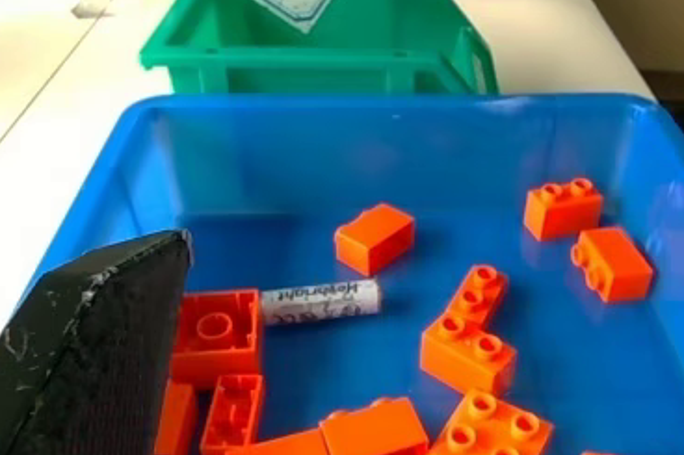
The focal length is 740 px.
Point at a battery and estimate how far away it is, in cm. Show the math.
Location: (354, 298)
Edge pixels: (262, 309), (380, 296)
Size in pixels = sqrt((380 - 262)^2 + (309 - 296)^2) = 119 px
Real size: about 4.5 cm
Distance = focal length * real size / size in pixels = 740 * 4.5 / 119 = 28.0 cm
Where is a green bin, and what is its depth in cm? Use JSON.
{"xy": [391, 34], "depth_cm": 43.1}
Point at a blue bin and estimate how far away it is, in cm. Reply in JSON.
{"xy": [259, 173], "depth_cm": 33.1}
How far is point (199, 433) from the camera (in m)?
0.238
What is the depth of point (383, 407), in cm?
23.2
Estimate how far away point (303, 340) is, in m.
0.274
